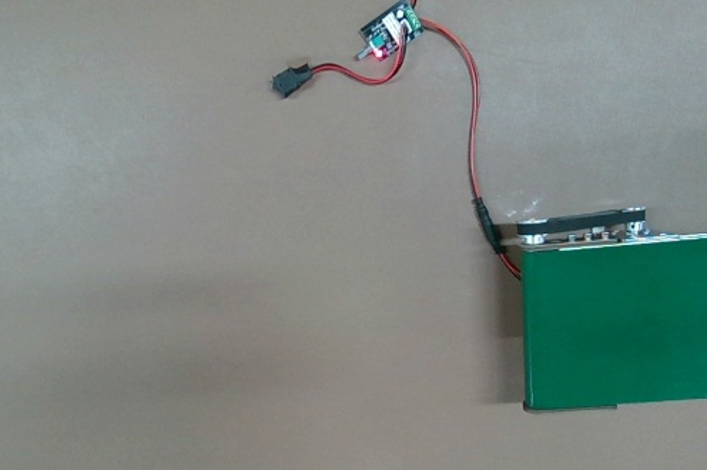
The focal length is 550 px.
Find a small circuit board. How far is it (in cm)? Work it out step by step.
Pixel: (382, 32)
Edge pixels: (361, 51), (415, 14)
Size in the image = sqrt((415 - 361)^2 + (51 - 14)^2) = 65 px
Actual size: about 5.9 cm
Depth = focal length * actual size / size in the image = 550 * 5.9 / 65 = 49.9 cm
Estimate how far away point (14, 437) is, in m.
0.63
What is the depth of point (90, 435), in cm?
62.1
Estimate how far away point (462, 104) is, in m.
0.53
